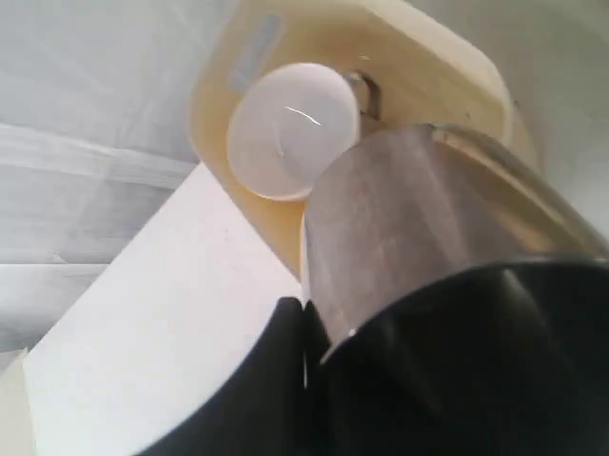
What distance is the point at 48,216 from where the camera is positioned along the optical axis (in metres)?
0.634

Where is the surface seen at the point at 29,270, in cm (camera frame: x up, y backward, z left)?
(-9.4, -70.1, 40.6)

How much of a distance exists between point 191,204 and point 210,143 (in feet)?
0.697

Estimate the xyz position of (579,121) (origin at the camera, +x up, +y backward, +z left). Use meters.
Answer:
(0.064, -0.352, -0.205)

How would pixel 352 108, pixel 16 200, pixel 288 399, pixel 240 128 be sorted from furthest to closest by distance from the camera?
pixel 16 200, pixel 240 128, pixel 352 108, pixel 288 399

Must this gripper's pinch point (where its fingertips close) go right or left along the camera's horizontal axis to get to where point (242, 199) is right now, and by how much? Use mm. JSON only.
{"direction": "left", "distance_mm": 48}

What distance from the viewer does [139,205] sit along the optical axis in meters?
0.708

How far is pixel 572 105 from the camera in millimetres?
356

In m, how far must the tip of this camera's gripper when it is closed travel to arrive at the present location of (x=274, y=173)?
0.247

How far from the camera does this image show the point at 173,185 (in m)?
0.710

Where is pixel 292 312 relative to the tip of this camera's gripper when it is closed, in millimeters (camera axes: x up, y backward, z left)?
(8, 14, 4)

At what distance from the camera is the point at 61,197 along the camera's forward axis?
62.0 centimetres

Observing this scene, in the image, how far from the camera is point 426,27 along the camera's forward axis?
0.282 meters

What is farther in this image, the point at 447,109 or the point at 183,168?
the point at 183,168

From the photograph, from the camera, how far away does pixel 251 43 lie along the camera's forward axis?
42.4cm

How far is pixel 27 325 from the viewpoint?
31.64 inches

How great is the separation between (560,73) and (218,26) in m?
0.369

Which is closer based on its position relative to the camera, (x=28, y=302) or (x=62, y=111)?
(x=62, y=111)

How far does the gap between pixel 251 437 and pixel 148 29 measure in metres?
0.525

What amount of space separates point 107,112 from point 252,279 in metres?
0.265

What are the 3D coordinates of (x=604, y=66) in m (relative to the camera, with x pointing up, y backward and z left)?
(0.103, -0.346, -0.221)

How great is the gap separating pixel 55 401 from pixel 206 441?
78.5cm

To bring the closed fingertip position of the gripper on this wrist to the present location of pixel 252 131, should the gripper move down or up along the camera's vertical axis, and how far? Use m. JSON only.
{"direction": "up", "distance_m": 0.091}

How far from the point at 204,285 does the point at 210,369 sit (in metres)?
0.095

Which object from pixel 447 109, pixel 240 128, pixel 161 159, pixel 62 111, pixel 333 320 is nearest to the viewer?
pixel 333 320

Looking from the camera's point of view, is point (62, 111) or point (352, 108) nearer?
point (352, 108)

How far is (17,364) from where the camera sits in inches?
31.69
